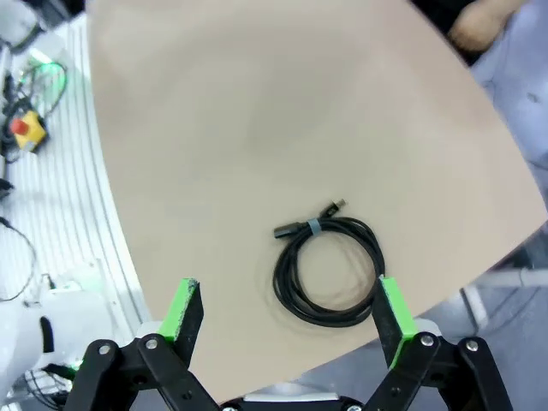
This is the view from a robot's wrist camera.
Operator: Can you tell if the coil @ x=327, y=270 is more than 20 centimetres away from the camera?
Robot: yes
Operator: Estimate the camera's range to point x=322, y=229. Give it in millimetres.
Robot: about 374 millimetres
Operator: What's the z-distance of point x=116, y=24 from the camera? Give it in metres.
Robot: about 0.51 metres
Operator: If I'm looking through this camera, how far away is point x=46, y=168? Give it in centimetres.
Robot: about 63 centimetres
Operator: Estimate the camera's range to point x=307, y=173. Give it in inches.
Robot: about 16 inches
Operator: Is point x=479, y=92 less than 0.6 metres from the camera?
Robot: yes
